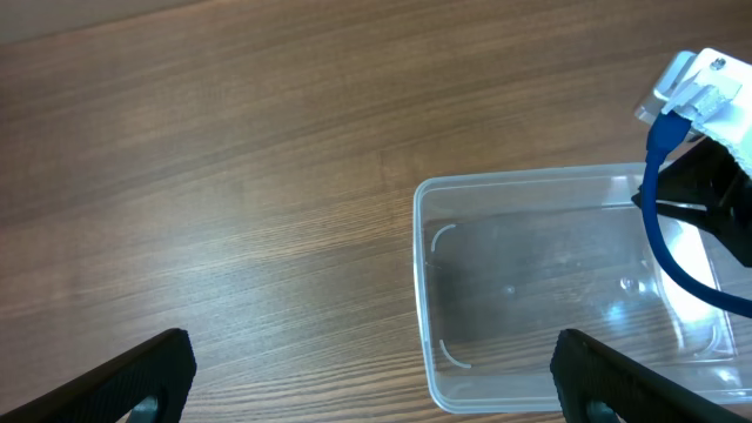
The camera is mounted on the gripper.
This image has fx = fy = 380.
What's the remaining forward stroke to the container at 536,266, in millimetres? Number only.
264

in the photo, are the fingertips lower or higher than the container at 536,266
lower

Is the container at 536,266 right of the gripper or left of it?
right

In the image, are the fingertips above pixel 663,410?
yes

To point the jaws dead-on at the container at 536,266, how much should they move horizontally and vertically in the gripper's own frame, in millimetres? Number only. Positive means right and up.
167, -153

